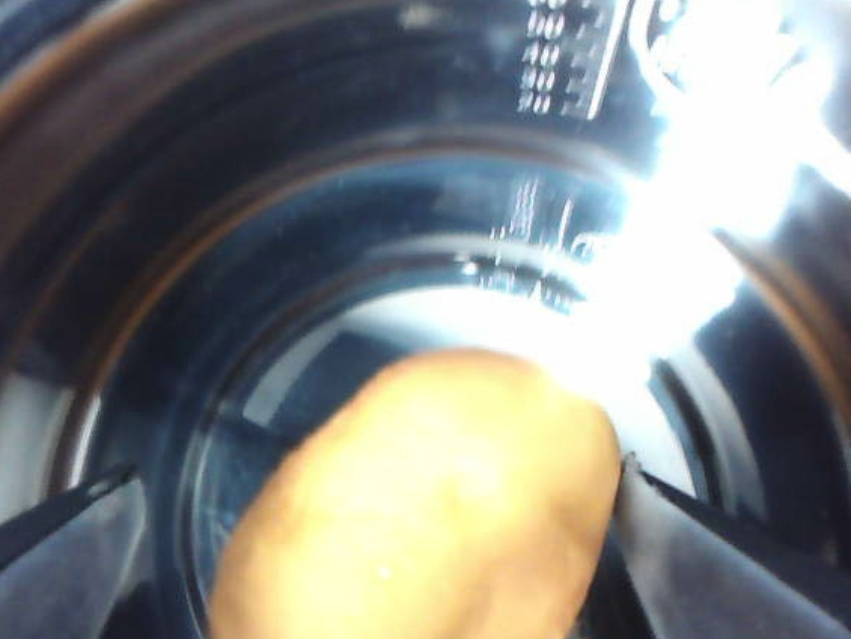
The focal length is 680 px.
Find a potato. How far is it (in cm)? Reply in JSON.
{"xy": [414, 523], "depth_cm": 10.0}
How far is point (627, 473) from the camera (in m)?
0.13
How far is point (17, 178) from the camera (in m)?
0.13
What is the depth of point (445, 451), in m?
0.10
